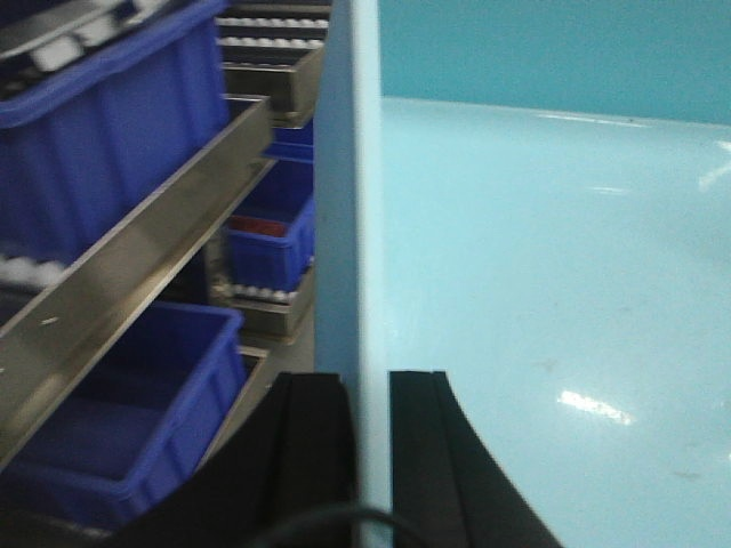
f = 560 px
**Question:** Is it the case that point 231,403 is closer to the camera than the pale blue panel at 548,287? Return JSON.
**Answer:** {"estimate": false}

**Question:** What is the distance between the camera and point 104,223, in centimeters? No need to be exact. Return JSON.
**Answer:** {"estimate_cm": 57}

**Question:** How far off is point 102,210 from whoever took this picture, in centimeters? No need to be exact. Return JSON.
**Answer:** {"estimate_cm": 57}

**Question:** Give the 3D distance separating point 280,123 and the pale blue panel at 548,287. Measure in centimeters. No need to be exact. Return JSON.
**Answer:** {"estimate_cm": 70}

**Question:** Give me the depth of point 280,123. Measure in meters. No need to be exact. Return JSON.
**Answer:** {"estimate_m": 0.86}

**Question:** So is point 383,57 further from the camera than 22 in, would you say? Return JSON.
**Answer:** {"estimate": false}

